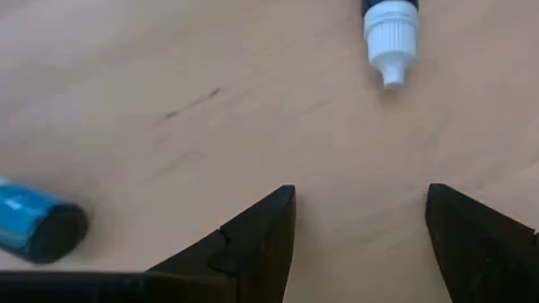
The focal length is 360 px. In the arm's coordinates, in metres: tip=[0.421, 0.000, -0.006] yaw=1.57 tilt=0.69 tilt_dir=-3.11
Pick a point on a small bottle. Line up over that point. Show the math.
Small bottle: at (17, 217)
Going straight down, the gripper lands at: (350, 201)
Gap right in the picture ≈ -0.090 m
Gap up in the picture ≈ -0.006 m
Picture right, in the arm's axes = (cos(yaw), sin(yaw)) = (cos(1.57), sin(1.57)) = (0.001, 1.000)
Picture up, in the arm's axes = (-sin(yaw), cos(yaw)) = (-1.000, 0.001)
Move = gap right * picture right + gap up * picture up = -0.090 * (0.001, 1.000) + (-0.006) * (-1.000, 0.001) = (0.006, -0.090) m
Goal = tip + move = (0.421, 0.000) + (0.006, -0.090) = (0.427, -0.090) m
Length of the move = sqrt(0.006^2 + (-0.090)^2) = 0.090 m
Already lined up (within 0.02 m)? 0.090 >= 0.02, so no
